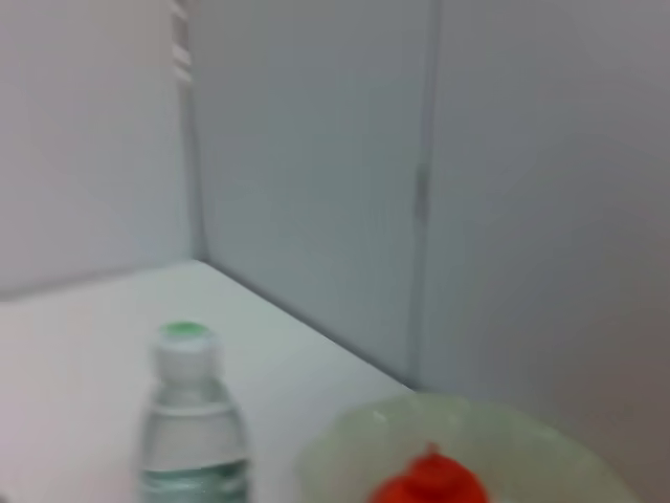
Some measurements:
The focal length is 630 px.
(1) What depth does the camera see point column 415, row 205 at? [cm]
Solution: About 54.9 cm
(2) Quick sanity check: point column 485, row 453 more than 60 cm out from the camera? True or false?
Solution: False
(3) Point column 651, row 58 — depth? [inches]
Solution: About 14.8 in
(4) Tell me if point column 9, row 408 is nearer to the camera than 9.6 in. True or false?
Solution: False
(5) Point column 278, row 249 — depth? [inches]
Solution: About 28.9 in
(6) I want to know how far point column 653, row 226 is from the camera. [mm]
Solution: About 396 mm
